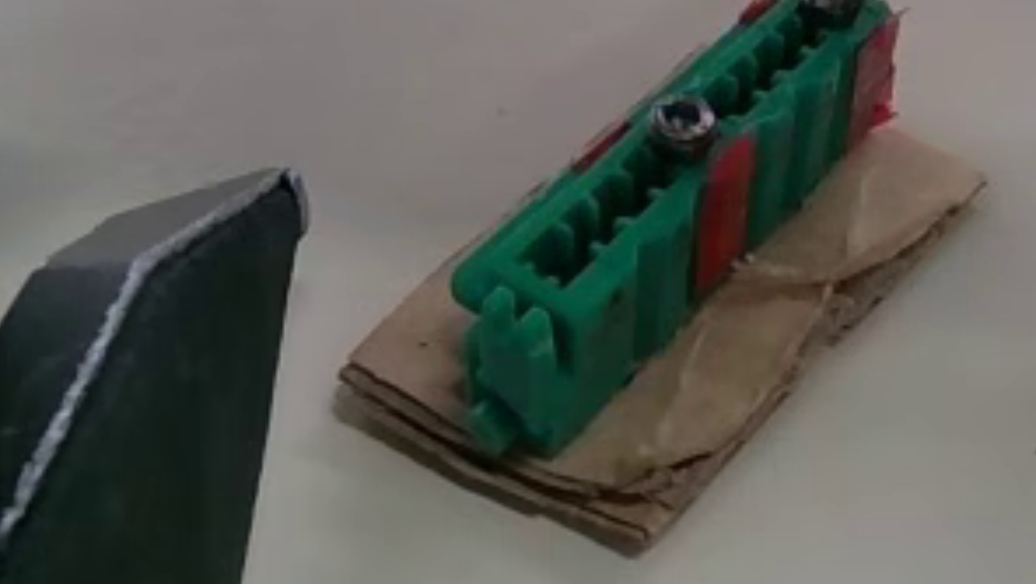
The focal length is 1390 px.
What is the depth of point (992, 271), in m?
0.12
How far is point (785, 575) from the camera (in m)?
0.10
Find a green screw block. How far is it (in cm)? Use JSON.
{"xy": [582, 288], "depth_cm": 9.9}
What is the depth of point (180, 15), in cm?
14.1
